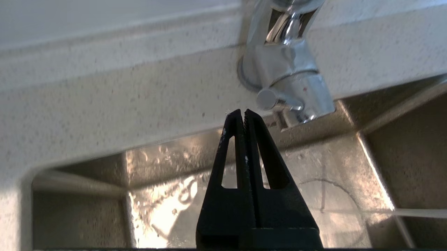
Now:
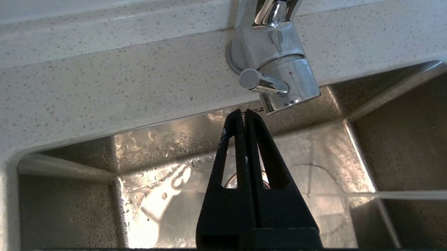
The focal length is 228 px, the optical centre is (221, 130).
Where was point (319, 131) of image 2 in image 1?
[332, 145]
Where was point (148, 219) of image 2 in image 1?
[158, 235]
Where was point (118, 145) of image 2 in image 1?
[129, 160]
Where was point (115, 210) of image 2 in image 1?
[125, 226]
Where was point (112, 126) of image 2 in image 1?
[125, 142]
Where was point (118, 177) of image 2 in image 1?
[129, 192]
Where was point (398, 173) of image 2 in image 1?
[418, 189]
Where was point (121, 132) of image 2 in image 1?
[133, 148]
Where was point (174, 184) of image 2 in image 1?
[181, 198]
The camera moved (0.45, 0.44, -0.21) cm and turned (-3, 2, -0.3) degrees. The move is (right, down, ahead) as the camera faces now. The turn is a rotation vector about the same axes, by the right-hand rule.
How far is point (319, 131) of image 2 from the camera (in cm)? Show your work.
In image 1: (332, 145)
Lens distortion: small
Corrected for the turn = (332, 145) rotated by (3, -2, 0.3) degrees = (322, 133)
Disparity in x = 322 − 319 = 3 px, too small to triangulate
Estimated depth ≈ 47.5 cm
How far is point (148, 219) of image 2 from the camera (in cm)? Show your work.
In image 1: (158, 235)
Lens distortion: small
Corrected for the turn = (158, 235) rotated by (3, -2, 0.3) degrees = (150, 221)
Disparity in x = 150 − 148 = 2 px, too small to triangulate
Estimated depth ≈ 42.8 cm
